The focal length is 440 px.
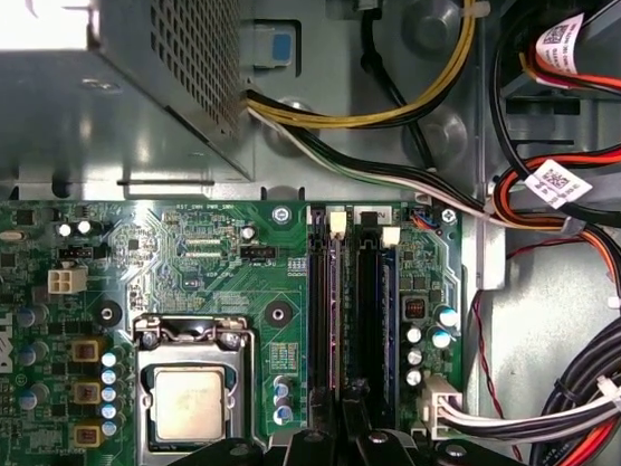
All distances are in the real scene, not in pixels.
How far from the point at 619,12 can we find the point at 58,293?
21.8cm

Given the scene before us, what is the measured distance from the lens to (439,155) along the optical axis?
0.661 ft

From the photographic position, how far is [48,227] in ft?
0.632

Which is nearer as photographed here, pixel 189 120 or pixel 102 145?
pixel 189 120

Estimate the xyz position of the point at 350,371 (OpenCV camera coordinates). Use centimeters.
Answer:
(1.6, 5.5, 17.7)

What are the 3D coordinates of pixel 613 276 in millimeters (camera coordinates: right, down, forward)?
(110, 16, 158)

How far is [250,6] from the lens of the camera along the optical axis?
0.192m

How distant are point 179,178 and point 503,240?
14.6 cm

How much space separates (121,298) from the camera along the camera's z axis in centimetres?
19.3

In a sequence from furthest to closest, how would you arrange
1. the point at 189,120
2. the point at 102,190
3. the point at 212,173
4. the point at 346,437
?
the point at 102,190
the point at 212,173
the point at 346,437
the point at 189,120

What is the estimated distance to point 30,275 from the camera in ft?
0.633

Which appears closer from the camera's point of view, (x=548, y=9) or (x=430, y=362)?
(x=548, y=9)

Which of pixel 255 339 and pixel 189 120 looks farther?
pixel 255 339

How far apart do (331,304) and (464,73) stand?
121 millimetres

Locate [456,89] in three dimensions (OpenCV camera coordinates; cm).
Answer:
(6.7, -6.5, 20.1)

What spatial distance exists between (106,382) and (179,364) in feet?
0.103

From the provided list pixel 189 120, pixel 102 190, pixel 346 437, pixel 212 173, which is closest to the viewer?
pixel 189 120

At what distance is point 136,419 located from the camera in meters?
0.188

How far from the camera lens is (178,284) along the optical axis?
19.3cm

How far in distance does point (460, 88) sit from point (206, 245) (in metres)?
0.135

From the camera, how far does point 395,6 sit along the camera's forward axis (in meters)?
0.202

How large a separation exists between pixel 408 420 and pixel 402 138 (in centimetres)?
12.3

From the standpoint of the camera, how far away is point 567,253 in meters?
0.208
